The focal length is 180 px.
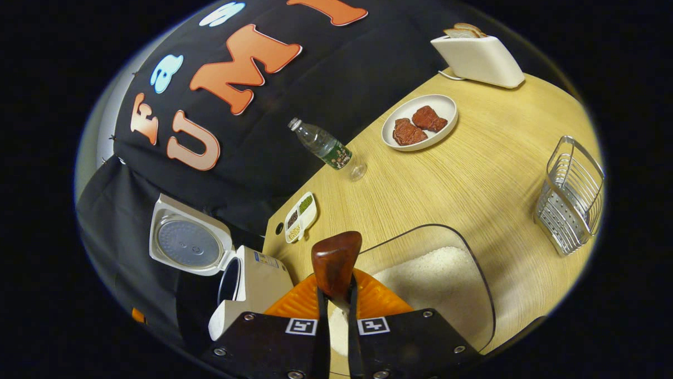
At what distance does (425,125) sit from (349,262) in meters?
0.385

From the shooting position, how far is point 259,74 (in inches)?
17.57

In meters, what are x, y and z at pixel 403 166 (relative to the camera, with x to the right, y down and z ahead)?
(0.145, -0.057, 0.363)

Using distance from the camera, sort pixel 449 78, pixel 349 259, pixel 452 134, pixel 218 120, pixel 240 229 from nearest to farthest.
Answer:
pixel 349 259 → pixel 452 134 → pixel 449 78 → pixel 218 120 → pixel 240 229

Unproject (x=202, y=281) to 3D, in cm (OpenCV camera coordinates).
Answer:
(-71.2, 55.1, 61.8)

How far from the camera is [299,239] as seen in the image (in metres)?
0.505

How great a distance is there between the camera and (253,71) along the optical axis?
0.429 meters

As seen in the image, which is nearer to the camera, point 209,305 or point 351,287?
point 351,287

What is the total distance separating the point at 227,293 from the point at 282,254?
24.9cm

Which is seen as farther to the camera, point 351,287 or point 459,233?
point 459,233

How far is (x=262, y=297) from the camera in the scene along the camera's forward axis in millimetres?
240

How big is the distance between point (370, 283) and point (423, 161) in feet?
0.978

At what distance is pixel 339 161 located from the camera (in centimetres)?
40.8

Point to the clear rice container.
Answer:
(451, 266)

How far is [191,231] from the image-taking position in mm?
332

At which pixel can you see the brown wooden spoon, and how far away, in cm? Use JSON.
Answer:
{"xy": [335, 263], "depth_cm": 8.9}

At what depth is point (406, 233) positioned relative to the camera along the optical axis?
0.261 m

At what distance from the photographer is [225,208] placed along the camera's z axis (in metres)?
0.970

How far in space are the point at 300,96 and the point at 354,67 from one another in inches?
8.65
